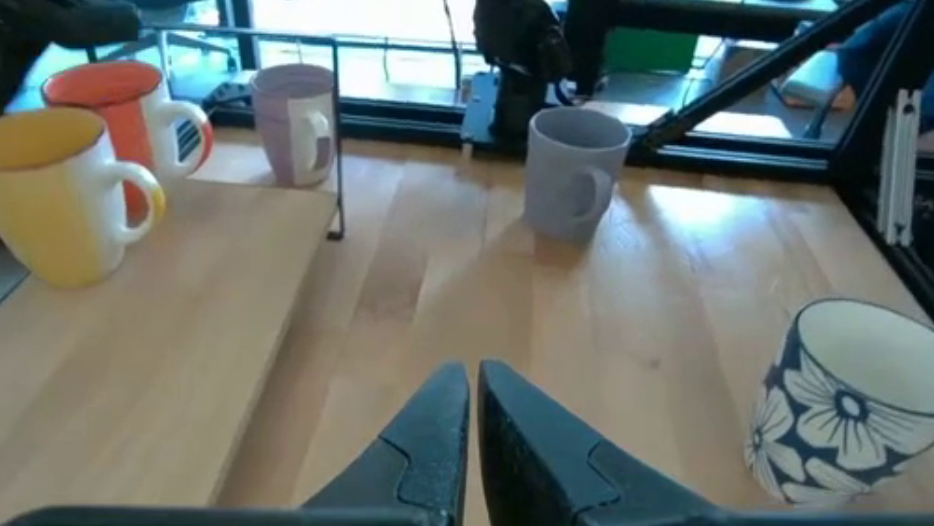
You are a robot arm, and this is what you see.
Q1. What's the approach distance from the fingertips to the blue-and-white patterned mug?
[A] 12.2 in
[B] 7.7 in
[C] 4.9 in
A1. B

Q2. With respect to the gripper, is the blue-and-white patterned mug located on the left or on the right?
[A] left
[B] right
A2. B

